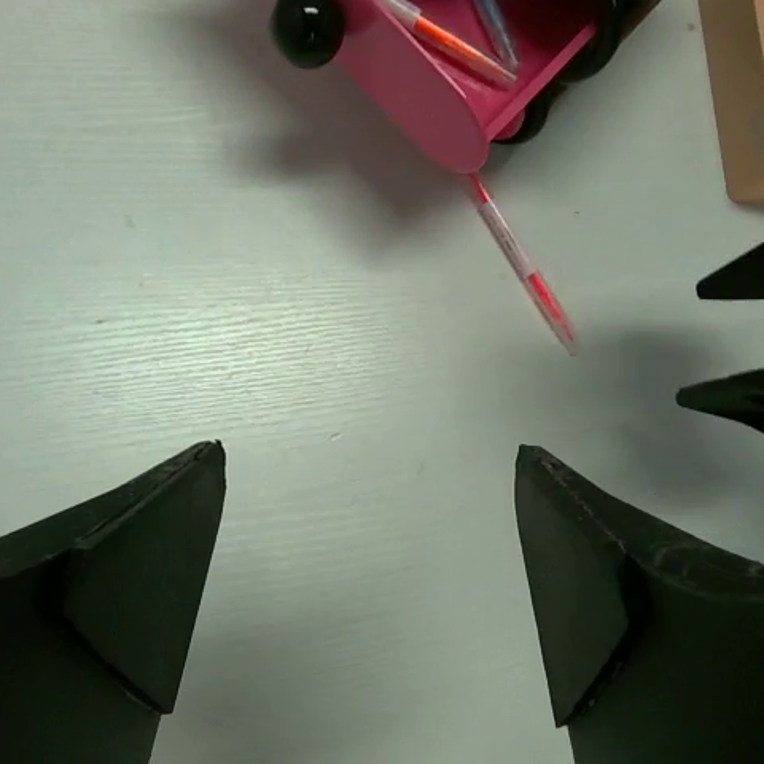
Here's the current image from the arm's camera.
Tell me whether the orange pen @ x=430, y=32 is left or right of the end effector. Format: JSON
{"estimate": "right"}

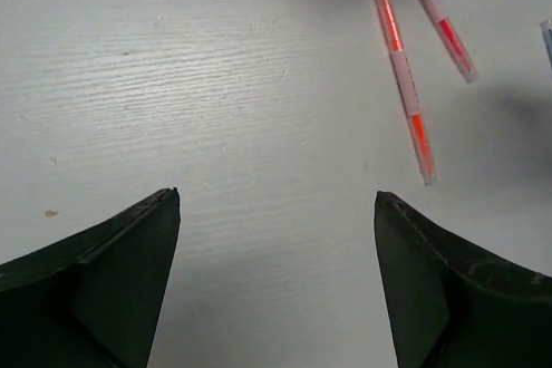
Tell me whether the thin white-and-orange pen @ x=402, y=68 is left or right of the end effector. Format: JSON
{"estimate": "right"}

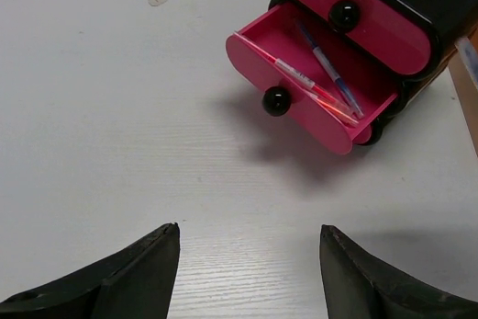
Tell me whether the drawer @ x=274, y=32 is left or right of the end effector. Format: JSON
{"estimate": "right"}

